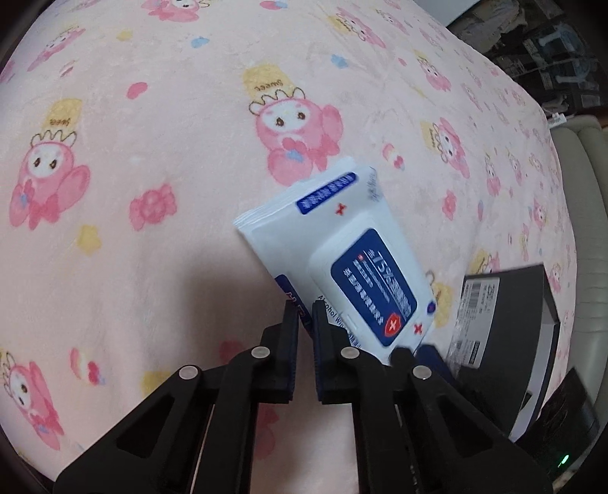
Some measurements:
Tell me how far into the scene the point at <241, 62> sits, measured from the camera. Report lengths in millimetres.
141
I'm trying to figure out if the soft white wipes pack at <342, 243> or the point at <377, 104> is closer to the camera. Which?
soft white wipes pack at <342, 243>
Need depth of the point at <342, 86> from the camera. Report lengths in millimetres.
174
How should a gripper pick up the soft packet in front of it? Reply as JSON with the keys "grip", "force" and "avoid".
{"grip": "close the fingers across the body of the packet", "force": "gentle but firm enough to stop it slipping", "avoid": "squeezing hard or pulling on the lid flap"}
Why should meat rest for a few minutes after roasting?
Resting lets the juices settle back through the meat, so less runs out when it is carved.
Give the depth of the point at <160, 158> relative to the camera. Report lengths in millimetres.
115
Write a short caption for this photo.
Gripper reaching for a packet on pink fabric
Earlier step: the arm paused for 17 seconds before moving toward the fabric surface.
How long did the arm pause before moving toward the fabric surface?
17 seconds
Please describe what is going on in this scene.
A black two-fingered gripper reaches toward a white and blue soft packet lying on a pale pink fabric surface printed with cartoon characters. A dark box with a white label sits to the right. Part of a grey padded seat and some clutter show in the background.
